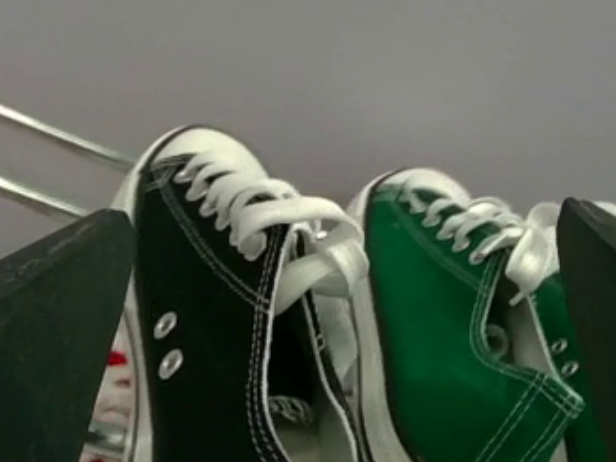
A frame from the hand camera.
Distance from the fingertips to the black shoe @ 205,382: nine centimetres.
